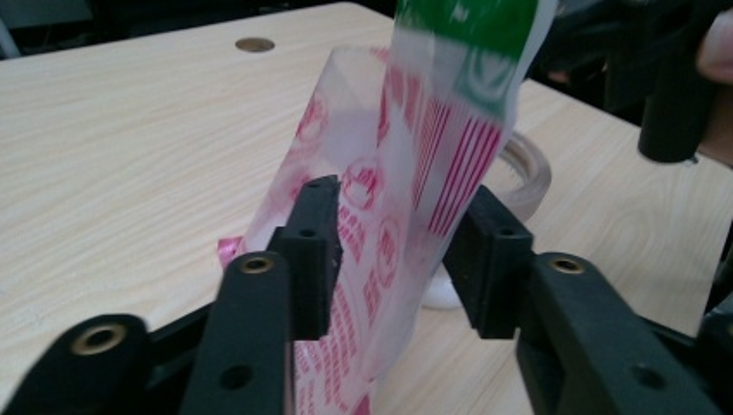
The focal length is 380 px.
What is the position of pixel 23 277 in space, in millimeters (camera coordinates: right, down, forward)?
(-196, 40, 213)

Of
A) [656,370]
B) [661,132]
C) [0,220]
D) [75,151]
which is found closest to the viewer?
[656,370]

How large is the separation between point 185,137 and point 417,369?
0.868 ft

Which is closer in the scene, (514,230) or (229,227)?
(514,230)

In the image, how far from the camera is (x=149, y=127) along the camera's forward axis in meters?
0.327

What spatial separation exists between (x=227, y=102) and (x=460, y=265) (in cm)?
34.5

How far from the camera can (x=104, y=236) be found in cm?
24.0

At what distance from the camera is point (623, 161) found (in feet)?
1.256

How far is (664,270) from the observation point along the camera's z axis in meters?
0.278

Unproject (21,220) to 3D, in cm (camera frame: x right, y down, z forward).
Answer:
(-22.3, 0.8, 24.1)

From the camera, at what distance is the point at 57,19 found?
127.9 cm

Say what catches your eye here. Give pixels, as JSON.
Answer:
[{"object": "clear jar", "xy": [519, 173]}, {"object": "pouch", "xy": [407, 173]}]

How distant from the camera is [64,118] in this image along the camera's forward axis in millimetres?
322

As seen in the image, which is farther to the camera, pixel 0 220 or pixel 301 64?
pixel 301 64

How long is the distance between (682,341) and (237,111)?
1.206ft

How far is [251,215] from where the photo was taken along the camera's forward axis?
26.7 centimetres

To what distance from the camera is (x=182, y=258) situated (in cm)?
23.5

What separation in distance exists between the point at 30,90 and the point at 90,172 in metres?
0.149
